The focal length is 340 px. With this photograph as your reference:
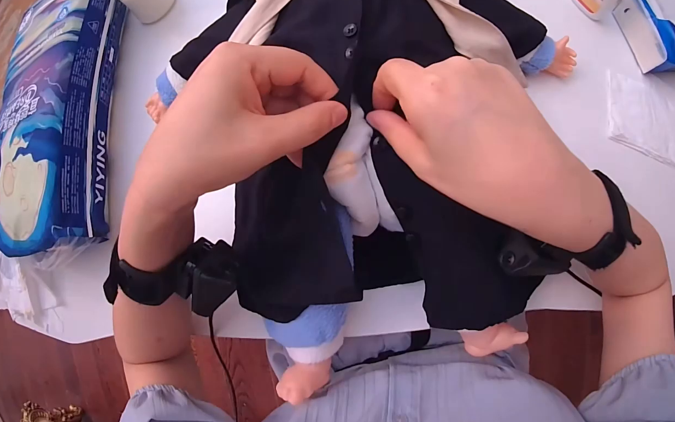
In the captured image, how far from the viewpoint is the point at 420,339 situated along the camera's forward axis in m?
0.363

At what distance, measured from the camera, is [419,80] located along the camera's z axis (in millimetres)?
145

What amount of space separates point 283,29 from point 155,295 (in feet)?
0.704

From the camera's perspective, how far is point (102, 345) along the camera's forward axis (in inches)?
12.93

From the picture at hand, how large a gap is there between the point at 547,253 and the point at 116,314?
328 millimetres

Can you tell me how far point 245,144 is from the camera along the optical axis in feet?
0.489

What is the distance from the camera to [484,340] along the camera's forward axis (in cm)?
25.4

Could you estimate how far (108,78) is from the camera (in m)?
0.326

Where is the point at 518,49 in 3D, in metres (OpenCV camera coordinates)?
(0.165, -0.144, 0.245)

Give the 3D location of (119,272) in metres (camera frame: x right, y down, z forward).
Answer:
(-0.141, 0.043, 0.180)

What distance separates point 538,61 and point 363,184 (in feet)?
0.713

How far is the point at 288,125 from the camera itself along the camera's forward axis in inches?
6.34

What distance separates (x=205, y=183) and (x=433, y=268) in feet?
0.519

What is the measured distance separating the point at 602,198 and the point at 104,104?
48.8cm

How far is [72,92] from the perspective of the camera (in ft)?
0.872

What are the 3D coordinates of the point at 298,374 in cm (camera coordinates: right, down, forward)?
(-3.3, 13.6, 25.1)

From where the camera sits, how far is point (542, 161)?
0.444 ft
